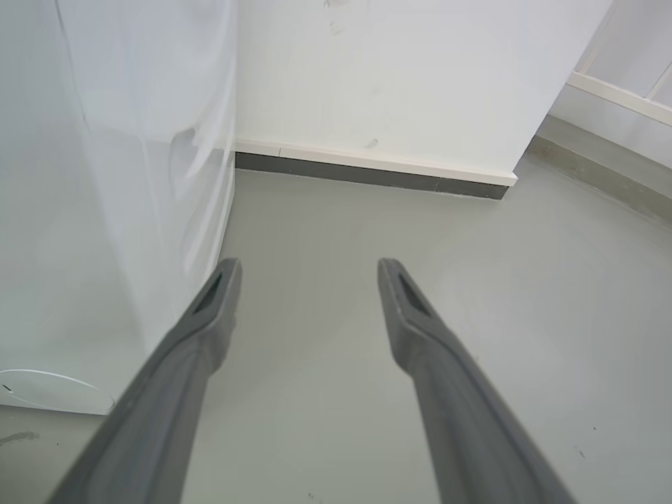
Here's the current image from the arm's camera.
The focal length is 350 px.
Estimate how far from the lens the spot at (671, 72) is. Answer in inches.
I'd say 43.4 in.
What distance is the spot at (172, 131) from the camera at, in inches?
Maybe 10.3 in.
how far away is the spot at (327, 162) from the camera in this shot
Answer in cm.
Roughly 82.3 cm from the viewpoint.
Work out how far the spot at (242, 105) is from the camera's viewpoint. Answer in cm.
Somewhere near 72.6 cm.
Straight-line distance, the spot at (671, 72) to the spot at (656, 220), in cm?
The distance is about 49.3 cm.
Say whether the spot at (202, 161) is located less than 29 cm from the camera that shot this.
No.
